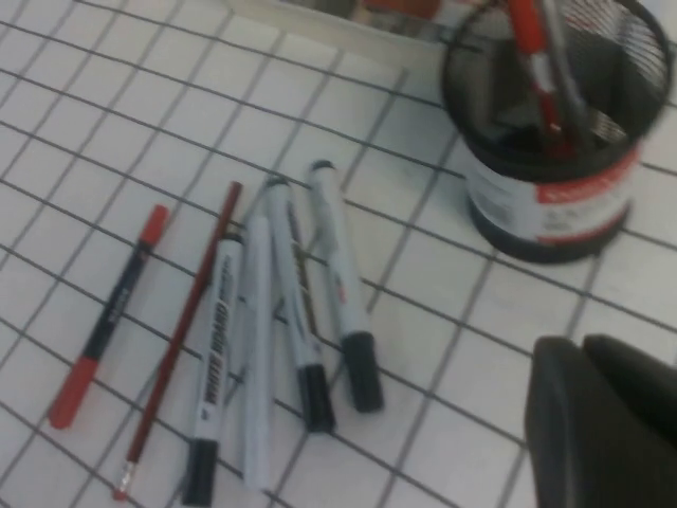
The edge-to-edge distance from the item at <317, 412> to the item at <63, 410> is 3 inches.
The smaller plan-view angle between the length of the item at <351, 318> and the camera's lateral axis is 80 deg.
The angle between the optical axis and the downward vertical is 27 deg.
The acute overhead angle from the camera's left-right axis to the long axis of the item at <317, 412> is 79 deg.
